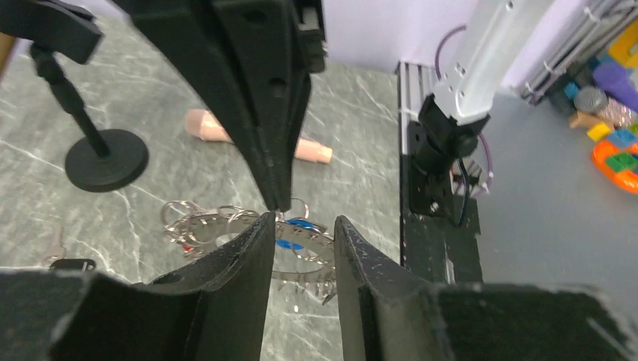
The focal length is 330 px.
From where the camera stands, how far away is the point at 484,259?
0.473m

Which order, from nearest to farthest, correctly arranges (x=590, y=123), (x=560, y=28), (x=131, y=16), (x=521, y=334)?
1. (x=521, y=334)
2. (x=131, y=16)
3. (x=560, y=28)
4. (x=590, y=123)

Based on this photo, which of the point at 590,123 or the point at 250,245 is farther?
the point at 590,123

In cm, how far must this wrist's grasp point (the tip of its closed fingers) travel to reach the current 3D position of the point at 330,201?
35.0

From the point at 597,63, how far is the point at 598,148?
201mm

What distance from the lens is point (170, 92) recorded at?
1.911ft

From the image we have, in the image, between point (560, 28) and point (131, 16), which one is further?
point (560, 28)

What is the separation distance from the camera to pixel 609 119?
2.152 feet

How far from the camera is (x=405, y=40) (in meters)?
0.686

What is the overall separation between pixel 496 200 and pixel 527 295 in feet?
1.894

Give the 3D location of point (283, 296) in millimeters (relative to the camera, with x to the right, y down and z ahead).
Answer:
(-44, 144, 409)

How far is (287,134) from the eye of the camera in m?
0.174

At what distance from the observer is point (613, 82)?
0.637 meters

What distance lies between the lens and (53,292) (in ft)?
0.109

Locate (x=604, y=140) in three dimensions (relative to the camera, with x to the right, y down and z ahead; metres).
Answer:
(0.575, -0.085, 0.645)

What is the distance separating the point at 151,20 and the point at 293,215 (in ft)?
1.266

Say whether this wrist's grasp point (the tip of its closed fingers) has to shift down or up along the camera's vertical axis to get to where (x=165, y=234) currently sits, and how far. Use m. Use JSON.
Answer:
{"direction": "down", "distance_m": 0.052}

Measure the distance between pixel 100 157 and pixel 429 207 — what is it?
0.494m

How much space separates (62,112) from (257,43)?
57.4 cm

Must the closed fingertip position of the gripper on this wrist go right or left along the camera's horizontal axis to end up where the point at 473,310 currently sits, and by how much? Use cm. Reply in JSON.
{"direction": "right", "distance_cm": 2.2}

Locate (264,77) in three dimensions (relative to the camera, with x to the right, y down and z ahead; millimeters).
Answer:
(-22, -42, 130)

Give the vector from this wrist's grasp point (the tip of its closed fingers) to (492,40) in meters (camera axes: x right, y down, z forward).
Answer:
(0.185, -0.164, 0.182)

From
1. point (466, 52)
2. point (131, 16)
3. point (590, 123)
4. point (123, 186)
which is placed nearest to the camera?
point (131, 16)

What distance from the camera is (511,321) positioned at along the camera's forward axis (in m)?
0.032

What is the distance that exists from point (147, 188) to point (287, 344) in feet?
0.958

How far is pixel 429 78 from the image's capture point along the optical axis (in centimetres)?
70.8

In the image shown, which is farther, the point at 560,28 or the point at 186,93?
the point at 560,28
